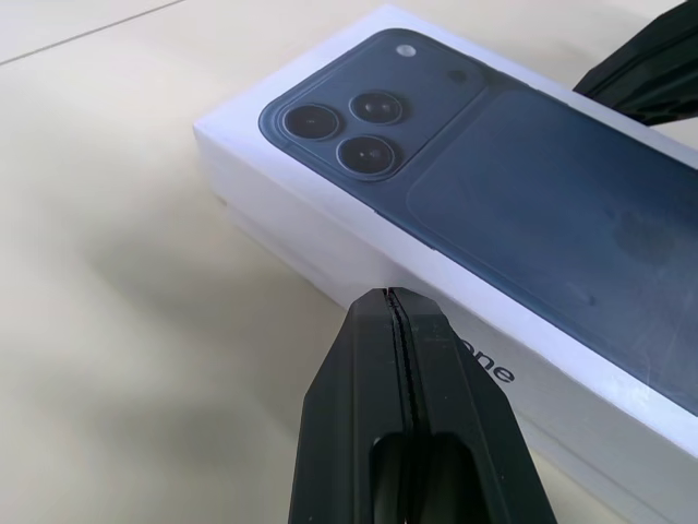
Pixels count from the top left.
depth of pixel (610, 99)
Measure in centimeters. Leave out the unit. 15.3
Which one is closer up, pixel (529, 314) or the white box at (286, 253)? pixel (529, 314)
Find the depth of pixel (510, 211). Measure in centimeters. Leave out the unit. 10.4
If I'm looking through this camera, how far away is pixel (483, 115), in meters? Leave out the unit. 0.121
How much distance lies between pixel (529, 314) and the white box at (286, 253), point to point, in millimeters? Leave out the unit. 69
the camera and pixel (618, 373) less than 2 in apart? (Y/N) N.
